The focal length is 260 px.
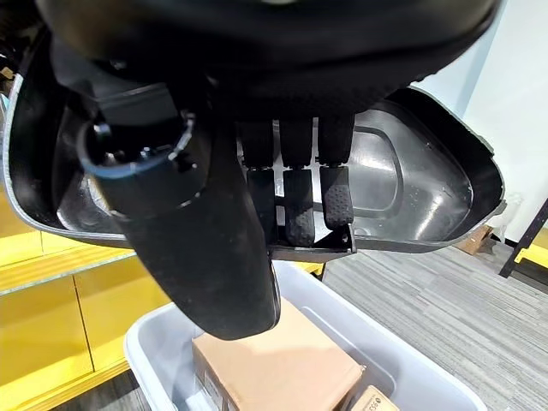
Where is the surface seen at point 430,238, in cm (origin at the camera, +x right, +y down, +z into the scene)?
(9.0, 1.5, 14.9)

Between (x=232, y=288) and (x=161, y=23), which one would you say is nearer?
(x=161, y=23)

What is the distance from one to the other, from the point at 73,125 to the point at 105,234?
0.07 m

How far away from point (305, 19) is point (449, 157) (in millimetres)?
189

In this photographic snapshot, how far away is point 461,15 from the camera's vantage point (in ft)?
0.14

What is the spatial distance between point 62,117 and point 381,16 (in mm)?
170

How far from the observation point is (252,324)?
0.313 feet

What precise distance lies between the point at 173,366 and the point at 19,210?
0.53 m

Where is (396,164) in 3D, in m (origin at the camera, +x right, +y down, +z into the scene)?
(0.085, -0.032, 0.178)

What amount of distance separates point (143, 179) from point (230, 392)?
0.56m

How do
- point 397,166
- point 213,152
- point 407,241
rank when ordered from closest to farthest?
point 213,152 → point 407,241 → point 397,166

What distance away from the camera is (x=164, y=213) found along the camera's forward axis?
60 millimetres

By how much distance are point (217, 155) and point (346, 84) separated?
0.108ft

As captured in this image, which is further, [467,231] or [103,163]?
[467,231]

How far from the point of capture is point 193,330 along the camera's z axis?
556 millimetres

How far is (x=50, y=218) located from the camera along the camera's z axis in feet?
0.42

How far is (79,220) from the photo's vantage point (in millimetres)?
130

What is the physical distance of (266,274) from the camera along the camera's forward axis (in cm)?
9.0

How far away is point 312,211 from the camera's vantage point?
0.377 ft

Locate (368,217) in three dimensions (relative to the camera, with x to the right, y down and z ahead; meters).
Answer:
(0.056, 0.003, 0.153)

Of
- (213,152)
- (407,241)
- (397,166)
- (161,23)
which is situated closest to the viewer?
(161,23)

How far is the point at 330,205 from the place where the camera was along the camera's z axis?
0.12 metres

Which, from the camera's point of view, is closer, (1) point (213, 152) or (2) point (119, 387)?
(1) point (213, 152)
